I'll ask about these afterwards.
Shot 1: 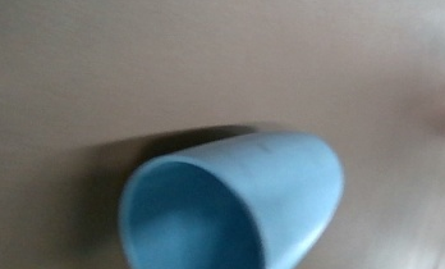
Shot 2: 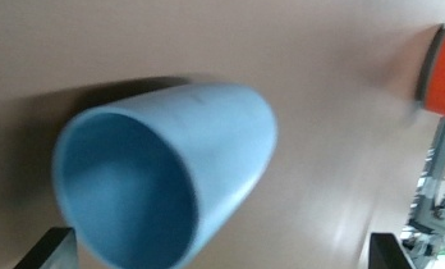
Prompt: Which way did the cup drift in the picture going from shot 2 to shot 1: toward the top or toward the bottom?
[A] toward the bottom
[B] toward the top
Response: [A] toward the bottom

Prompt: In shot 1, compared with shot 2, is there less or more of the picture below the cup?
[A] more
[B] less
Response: [B] less

